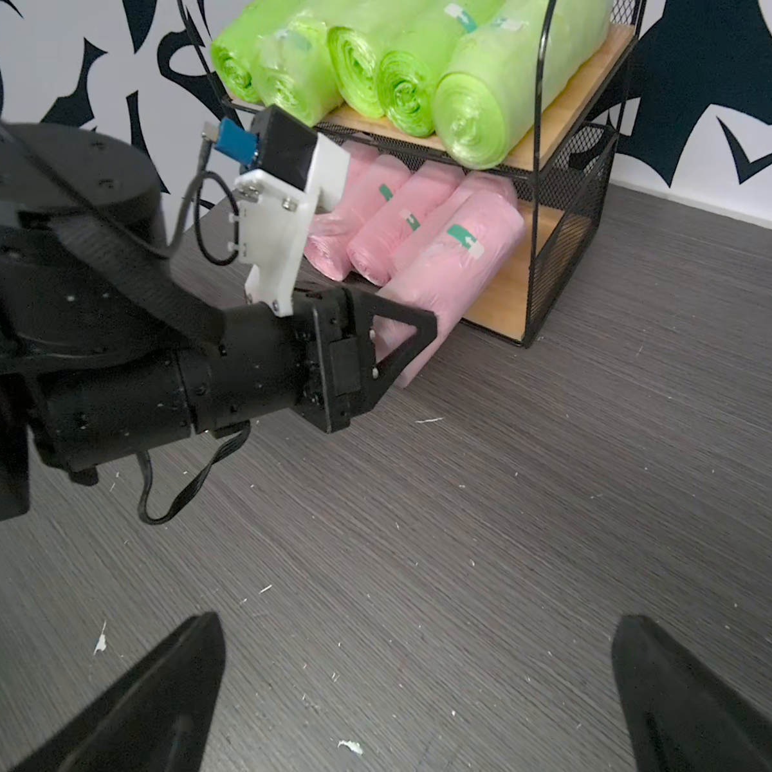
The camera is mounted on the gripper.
Operator: up/down in my cam frame to face the top board seen at x=585, y=81
Robot: up
Operator: how far forward must the claw go to be level with the top board seen at x=585, y=81
Roughly is fine.
Robot: 27 centimeters
Operator: how much do we shift the wrist sideways to center the fingers on the top board seen at x=585, y=81
Roughly is fine.
Robot: right 10 centimeters
